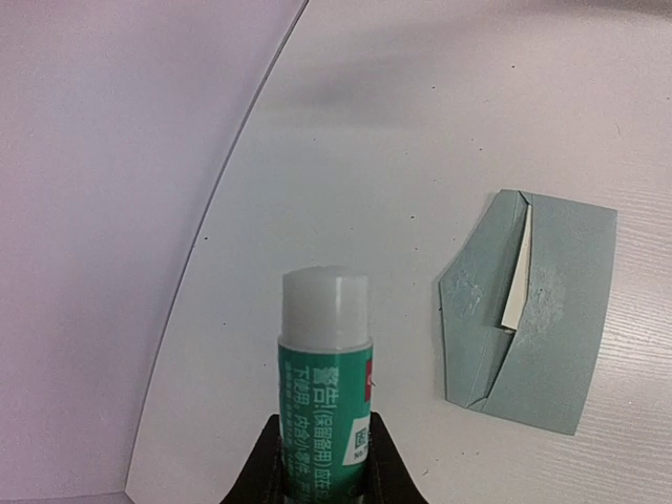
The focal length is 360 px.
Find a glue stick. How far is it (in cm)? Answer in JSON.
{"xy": [326, 349], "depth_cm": 6.3}
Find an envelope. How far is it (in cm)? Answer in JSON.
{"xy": [526, 286], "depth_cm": 30.2}
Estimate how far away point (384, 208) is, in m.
0.41
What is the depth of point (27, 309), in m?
0.35
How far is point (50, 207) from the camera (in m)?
0.36
